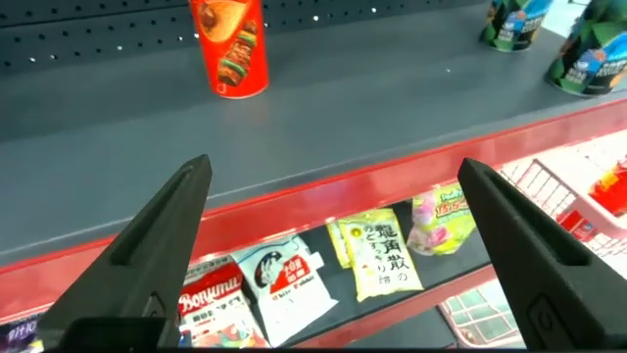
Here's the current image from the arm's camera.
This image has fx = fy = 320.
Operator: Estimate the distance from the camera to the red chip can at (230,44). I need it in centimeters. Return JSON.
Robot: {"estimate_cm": 30.5}
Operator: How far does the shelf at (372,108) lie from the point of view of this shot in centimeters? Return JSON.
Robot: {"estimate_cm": 33.2}
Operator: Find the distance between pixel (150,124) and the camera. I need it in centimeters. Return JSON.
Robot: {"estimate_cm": 32.1}
